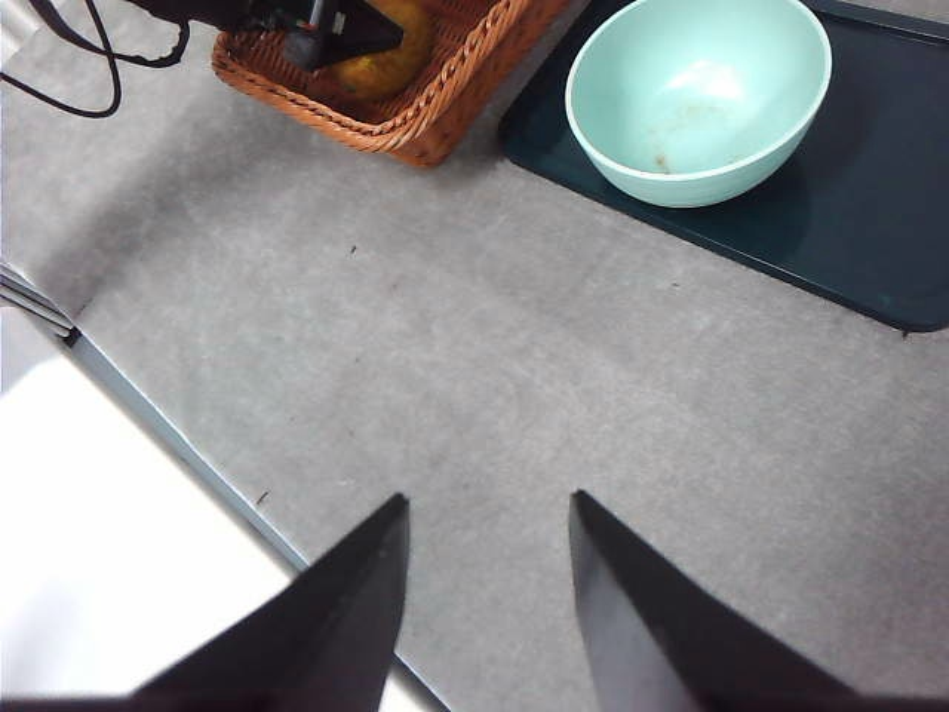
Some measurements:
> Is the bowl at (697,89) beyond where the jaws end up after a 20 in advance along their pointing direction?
nope
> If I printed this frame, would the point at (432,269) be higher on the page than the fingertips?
yep
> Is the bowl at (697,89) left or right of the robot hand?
right
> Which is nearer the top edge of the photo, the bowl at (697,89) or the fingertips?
the bowl at (697,89)
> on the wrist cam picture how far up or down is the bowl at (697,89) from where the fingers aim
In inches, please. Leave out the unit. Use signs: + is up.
+2.9
